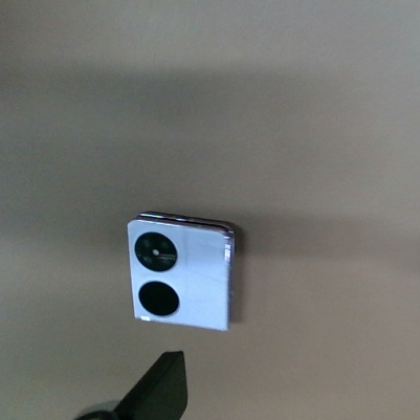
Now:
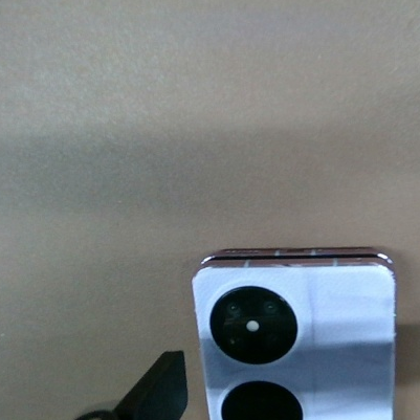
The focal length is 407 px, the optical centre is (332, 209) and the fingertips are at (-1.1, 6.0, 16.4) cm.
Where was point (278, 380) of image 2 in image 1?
[167, 282]
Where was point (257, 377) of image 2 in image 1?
[156, 279]
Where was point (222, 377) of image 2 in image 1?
[139, 276]
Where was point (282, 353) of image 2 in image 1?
[169, 268]
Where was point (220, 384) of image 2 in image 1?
[138, 280]
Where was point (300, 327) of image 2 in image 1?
[179, 256]
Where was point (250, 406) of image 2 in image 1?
[153, 293]
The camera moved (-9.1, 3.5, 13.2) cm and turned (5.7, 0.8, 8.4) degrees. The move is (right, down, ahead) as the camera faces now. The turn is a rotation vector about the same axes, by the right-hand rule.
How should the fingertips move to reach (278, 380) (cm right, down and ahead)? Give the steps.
In image 1: (167, 282)
Lens distortion: small
Corrected for the turn = (167, 282) rotated by (-5.7, -0.8, -8.4) degrees = (172, 350)
Disparity in x = 172 - 278 = -106 px
Pixels from centre = 172 - 332 = -160 px
Depth = (focal length × move right - pixels from centre × move ahead) / disparity = (407 × (-9.1) - (-160) × 13.2) / (-106) = (-3703.7 - (-2112)) / (-106) = -1591.7 / (-106) = 15.0 cm
Right of the camera = (x - centre x) × depth / focal length = (278 - 332) × 15.0 / 407 = -2.0 cm
Down from the camera = (y - centre y) × depth / focal length = (380 - 209) × 15.0 / 407 = 6.3 cm
From the fingertips = (right, down, depth) - fingertips = (-2.0, 6.3, 15.0) - (-1.1, 6.0, 16.4) = (-0.9, 0.3, -1.4) cm
If I closed now, would that point be between the fingertips? yes
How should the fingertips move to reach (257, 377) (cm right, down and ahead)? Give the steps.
In image 1: (156, 279)
Lens distortion: small
Corrected for the turn = (156, 279) rotated by (-5.7, -0.8, -8.4) degrees = (160, 348)
Disparity in x = 160 - 257 = -97 px
Pixels from centre = 160 - 332 = -172 px
Depth = (focal length × move right - pixels from centre × move ahead) / disparity = (407 × (-9.1) - (-172) × 13.2) / (-97) = (-3703.7 - (-2270.4)) / (-97) = -1433.3 / (-97) = 14.8 cm
Right of the camera = (x - centre x) × depth / focal length = (257 - 332) × 14.8 / 407 = -2.7 cm
Down from the camera = (y - centre y) × depth / focal length = (377 - 209) × 14.8 / 407 = 6.1 cm
From the fingertips = (right, down, depth) - fingertips = (-2.7, 6.1, 14.8) - (-1.1, 6.0, 16.4) = (-1.6, 0.1, -1.6) cm
If I closed now, would that point be between the fingertips? yes
